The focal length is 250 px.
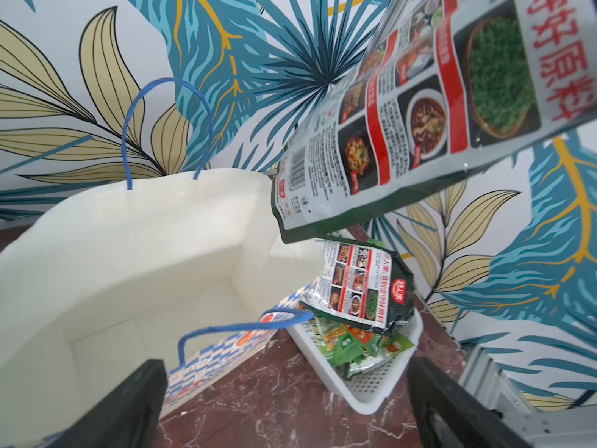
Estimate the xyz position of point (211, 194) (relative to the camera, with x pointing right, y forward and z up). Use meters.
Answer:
(-0.120, 0.341, 0.038)

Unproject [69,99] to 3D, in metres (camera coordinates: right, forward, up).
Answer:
(-0.362, 0.382, 0.184)

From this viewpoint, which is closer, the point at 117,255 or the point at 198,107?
the point at 117,255

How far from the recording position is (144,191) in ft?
0.93

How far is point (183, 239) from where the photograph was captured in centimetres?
36.6

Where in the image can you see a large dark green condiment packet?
[414, 127]

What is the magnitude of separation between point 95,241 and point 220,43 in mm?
396

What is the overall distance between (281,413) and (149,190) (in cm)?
40.2

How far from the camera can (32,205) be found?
454 mm

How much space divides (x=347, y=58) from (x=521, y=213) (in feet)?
1.83

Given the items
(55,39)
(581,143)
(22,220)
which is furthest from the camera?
(581,143)

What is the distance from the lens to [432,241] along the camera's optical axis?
0.76 meters

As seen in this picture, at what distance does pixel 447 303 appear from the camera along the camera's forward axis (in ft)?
2.55

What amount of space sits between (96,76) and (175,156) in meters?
0.21

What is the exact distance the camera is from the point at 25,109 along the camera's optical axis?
0.36 m

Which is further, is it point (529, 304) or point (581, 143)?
point (529, 304)

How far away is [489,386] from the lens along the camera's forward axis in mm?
669

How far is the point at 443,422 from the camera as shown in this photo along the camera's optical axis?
79 mm
